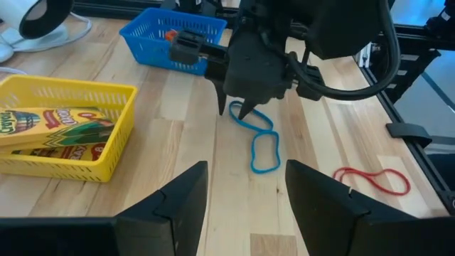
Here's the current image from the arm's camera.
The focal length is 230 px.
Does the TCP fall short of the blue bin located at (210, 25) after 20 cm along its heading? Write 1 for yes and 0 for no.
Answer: 1
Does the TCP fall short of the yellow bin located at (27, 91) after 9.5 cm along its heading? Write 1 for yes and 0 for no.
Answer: 1
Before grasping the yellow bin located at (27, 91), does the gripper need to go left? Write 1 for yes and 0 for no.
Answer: 1
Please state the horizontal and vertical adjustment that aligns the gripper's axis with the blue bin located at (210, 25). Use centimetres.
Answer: left: 4.5 cm, then up: 9.3 cm
